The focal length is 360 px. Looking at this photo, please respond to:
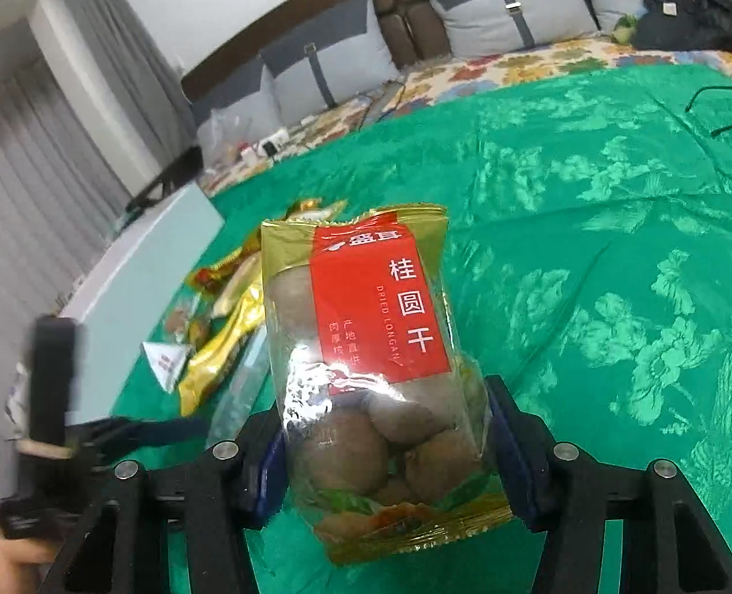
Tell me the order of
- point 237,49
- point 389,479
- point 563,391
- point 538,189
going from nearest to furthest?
point 389,479
point 563,391
point 538,189
point 237,49

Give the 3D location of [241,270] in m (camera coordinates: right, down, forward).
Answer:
(-0.136, -0.028, 0.372)

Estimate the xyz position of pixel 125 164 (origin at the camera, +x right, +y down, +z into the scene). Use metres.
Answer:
(-1.409, -0.749, 1.620)

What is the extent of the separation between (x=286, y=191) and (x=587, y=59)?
828 mm

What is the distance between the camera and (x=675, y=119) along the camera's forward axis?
0.240 meters

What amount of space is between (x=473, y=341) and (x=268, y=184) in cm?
56.3

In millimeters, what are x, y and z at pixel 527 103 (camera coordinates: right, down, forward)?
(219, -268, 404)

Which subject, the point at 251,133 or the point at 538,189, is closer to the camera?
the point at 538,189

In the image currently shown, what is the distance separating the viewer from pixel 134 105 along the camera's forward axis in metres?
1.458

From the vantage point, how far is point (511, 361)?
18.3 centimetres

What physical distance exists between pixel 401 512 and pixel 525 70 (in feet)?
3.262

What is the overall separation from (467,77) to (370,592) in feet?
3.606

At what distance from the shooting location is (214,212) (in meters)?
0.586

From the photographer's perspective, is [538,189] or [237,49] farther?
[237,49]

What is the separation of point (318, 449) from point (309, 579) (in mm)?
126

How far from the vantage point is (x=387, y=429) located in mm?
87

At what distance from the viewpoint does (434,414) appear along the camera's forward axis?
3.44 inches

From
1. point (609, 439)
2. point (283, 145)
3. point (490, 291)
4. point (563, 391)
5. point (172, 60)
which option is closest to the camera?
point (609, 439)

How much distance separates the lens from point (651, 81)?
1.025ft

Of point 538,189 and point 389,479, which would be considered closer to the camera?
point 389,479

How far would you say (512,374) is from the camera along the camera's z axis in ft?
0.581

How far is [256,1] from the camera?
1192 mm

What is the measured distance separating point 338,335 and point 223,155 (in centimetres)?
162.9
